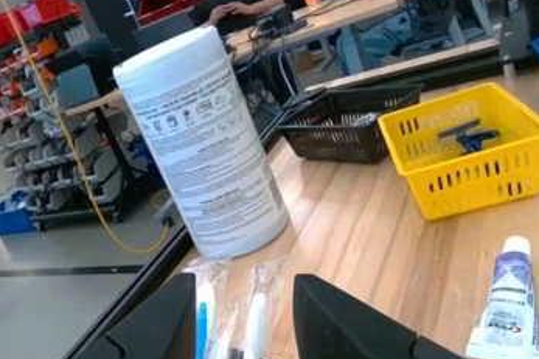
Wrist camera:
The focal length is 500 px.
how much to move the arm left or right and up or down so it lines up with the white tube located at (502, 342)
Answer:
Adjust 6.4 inches right and 4.5 inches down.
The yellow bin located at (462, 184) left of the gripper?
Answer:
nope
how far do the fingers have to go forward to get to the white tube located at (502, 342)
Answer:
About 5.9 inches, forward only.
